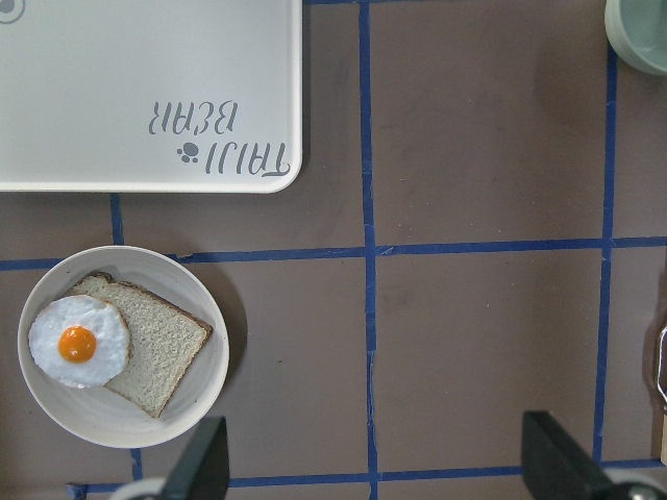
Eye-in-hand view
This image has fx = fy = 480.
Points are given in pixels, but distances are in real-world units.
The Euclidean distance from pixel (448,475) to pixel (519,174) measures 13 in.
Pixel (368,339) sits 19 in from the camera.
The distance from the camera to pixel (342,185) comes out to 18 in.
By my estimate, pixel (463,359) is 19 in from the camera.
